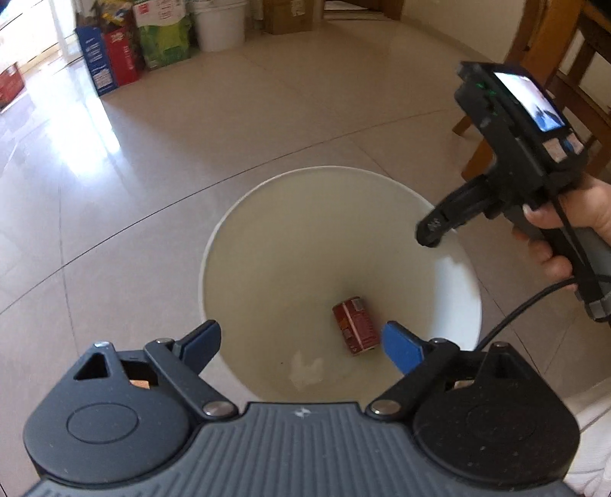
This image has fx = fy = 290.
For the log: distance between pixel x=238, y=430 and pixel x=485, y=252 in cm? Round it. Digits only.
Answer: 75
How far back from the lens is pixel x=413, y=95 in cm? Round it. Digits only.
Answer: 92
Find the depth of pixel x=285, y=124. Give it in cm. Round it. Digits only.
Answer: 72
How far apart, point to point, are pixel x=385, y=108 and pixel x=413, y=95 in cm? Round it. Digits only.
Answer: 21
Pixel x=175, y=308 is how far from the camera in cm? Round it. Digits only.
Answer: 44
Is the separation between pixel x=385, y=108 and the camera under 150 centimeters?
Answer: yes
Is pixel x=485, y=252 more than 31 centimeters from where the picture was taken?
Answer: yes
